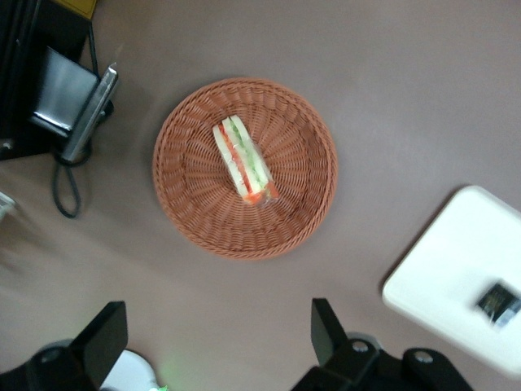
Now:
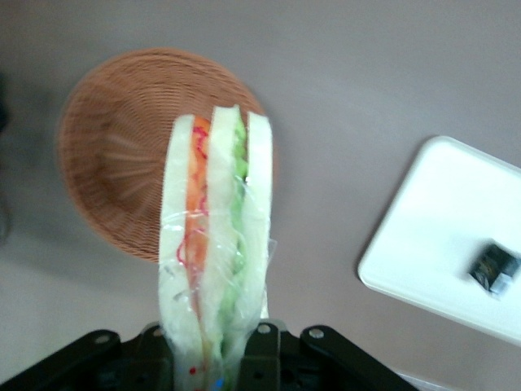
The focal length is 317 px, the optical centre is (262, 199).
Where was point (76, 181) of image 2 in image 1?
[163, 174]
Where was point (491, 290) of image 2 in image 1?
[495, 322]
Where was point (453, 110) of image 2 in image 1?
[486, 165]
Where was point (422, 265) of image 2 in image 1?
[437, 293]
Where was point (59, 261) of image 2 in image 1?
[124, 239]
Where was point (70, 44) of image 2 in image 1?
[179, 60]
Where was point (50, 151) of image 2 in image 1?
[140, 144]
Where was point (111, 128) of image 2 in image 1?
[198, 134]
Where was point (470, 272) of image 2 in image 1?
[478, 304]
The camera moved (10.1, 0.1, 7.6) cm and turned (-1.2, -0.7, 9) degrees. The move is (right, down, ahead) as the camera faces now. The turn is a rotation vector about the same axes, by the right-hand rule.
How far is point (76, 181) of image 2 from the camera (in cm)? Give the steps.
Match in image 1: (163, 174)
Lens distortion: small
Corrected for the turn = (163, 174) rotated by (1.2, 0.7, -9) degrees = (164, 183)
Disparity in x = 164 − 76 = 88 px
Pixels from centre = 164 − 262 = -98 px
Depth = (focal length × move right − pixels from centre × move ahead) / disparity = (317 × 10.1 − (-98) × 7.6) / 88 = (3201.7 − (-744.8)) / 88 = 3946.5 / 88 = 44.8 cm
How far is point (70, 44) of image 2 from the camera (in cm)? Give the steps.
Match in image 1: (179, 60)
Lens distortion: small
Corrected for the turn = (179, 60) rotated by (1.2, 0.7, -9) degrees = (161, 67)
Disparity in x = 161 − 70 = 91 px
Pixels from centre = 161 − 262 = -101 px
Depth = (focal length × move right − pixels from centre × move ahead) / disparity = (317 × 10.1 − (-101) × 7.6) / 91 = (3201.7 − (-767.6)) / 91 = 3969.3 / 91 = 43.6 cm
